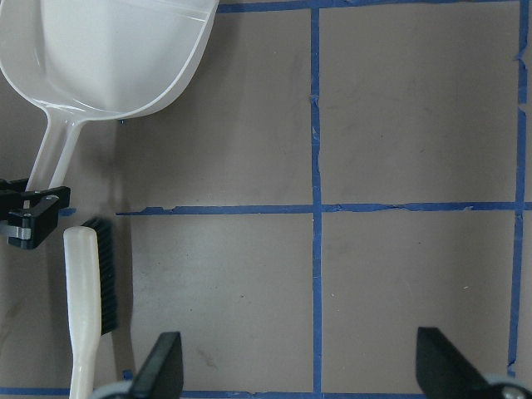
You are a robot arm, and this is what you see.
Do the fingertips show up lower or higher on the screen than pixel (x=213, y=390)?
higher

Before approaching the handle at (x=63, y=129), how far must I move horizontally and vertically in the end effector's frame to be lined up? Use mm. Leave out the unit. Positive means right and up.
[-233, 105]

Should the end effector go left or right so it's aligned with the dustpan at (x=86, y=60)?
left

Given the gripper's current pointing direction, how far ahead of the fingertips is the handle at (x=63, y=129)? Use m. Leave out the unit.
0.268

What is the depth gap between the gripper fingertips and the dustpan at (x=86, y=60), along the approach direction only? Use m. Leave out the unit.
0.326

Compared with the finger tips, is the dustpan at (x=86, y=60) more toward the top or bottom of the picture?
top

